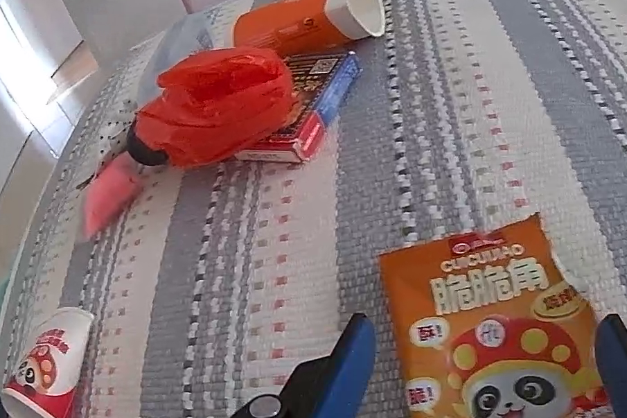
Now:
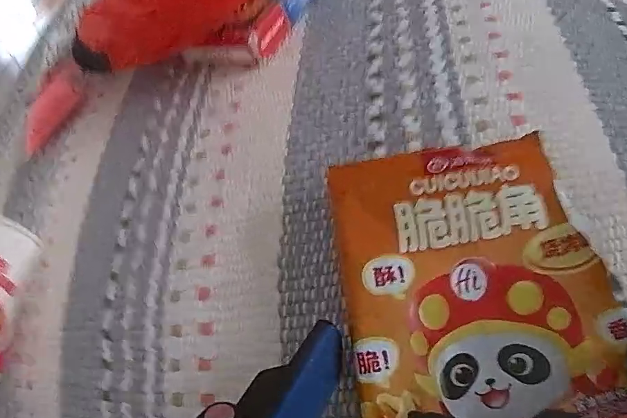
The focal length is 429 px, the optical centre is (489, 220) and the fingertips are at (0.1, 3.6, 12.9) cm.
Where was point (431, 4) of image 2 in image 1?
[442, 104]
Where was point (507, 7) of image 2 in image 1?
[505, 102]
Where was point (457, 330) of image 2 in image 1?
[483, 369]
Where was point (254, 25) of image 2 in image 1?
[296, 132]
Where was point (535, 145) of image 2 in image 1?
[535, 224]
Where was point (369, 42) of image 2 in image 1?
[394, 142]
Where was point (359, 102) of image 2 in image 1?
[392, 195]
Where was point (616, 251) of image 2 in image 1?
[601, 300]
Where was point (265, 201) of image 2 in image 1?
[323, 279]
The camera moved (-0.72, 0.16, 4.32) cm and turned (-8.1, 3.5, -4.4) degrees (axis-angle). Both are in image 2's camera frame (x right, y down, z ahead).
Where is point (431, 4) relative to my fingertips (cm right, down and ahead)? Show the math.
Match in image 1: (442, 104)
Lens distortion: too large to triangulate
Estimated depth ~ 19.8 cm
Right of the camera ~ -3.0 cm
Down from the camera ~ -11.0 cm
From the fingertips = (right, down, depth) - fingertips = (-3.0, -11.0, 19.8) - (0.1, 3.6, 12.9) = (-3.1, -14.6, 6.9) cm
Would the fingertips close on that exact spot? no
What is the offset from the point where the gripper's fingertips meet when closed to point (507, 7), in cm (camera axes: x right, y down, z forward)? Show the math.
Match in image 1: (505, 102)
Lens distortion: too large to triangulate
Estimated depth ~ 19.8 cm
Right of the camera ~ 0.9 cm
Down from the camera ~ -10.8 cm
From the fingertips = (right, down, depth) - fingertips = (0.9, -10.8, 19.8) - (0.1, 3.6, 12.9) = (0.8, -14.4, 6.9) cm
Would the fingertips close on that exact spot? no
